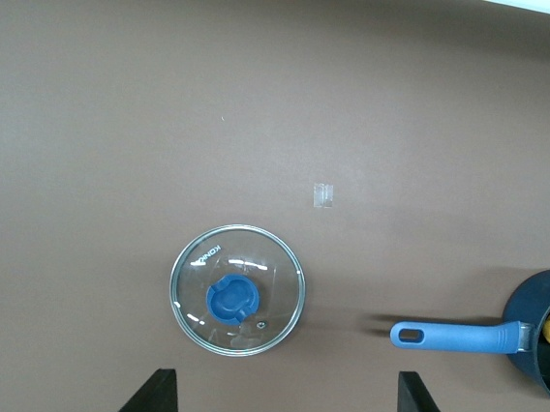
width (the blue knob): 2.4 in
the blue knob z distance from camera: 17.2 in
